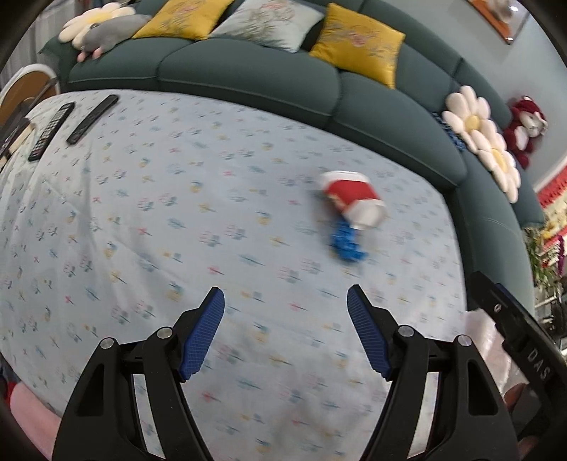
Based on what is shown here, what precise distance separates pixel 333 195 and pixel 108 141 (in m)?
0.376

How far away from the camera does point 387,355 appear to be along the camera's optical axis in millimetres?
66

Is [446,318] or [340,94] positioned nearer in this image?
[446,318]

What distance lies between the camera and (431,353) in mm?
64

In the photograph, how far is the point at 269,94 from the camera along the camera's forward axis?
64.2 centimetres

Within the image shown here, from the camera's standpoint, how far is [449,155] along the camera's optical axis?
0.725 metres

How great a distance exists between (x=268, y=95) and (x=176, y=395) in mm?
788

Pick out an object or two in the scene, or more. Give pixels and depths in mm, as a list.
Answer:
- crumpled blue wrapper [346,245]: 265 mm

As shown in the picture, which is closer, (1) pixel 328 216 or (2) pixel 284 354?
(2) pixel 284 354

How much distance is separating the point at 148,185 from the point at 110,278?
0.426ft

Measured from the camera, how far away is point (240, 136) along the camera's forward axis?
0.328 metres

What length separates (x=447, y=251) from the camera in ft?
1.122

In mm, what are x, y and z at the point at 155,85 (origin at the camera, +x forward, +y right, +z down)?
(608, -506, -568)

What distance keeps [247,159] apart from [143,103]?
0.271 metres

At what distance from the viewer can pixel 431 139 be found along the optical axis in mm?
710

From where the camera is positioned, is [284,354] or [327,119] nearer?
[284,354]

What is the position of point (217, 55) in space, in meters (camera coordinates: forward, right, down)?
(0.597, -0.254, -0.660)

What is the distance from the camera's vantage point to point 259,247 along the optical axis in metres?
0.249
